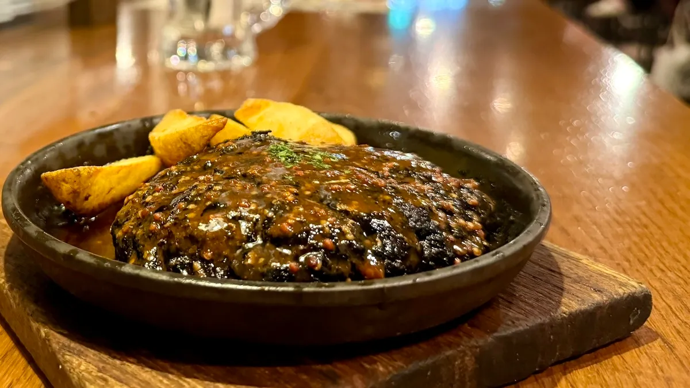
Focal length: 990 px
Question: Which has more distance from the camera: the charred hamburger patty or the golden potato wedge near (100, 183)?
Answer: I think the golden potato wedge.

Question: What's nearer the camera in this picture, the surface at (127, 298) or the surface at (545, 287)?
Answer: The nearer one is the surface at (127, 298).

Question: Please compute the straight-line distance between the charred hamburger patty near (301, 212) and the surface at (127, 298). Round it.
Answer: That's roughly 0.06 m.

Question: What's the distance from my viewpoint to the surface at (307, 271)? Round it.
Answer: I'd estimate 0.32 m.

